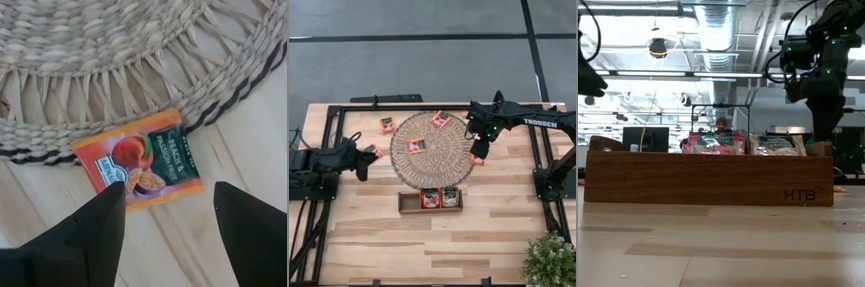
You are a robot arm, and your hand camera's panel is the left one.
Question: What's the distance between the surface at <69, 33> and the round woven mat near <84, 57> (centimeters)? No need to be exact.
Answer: Somewhere around 2 centimeters.

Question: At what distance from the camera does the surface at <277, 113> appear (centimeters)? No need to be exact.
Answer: I'd say 19 centimeters.

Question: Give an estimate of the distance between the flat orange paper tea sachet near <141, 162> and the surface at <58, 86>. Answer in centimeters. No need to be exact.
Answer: Just about 8 centimeters.

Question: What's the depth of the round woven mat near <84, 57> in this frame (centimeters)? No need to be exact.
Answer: Estimated at 18 centimeters.

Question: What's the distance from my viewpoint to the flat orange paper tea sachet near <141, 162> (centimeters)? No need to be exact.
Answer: Maybe 19 centimeters.

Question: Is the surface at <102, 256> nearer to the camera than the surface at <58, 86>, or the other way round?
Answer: Pretty sure it's the surface at <102, 256>.

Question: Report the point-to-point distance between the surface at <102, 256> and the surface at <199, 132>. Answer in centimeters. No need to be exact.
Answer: Estimated: 13 centimeters.

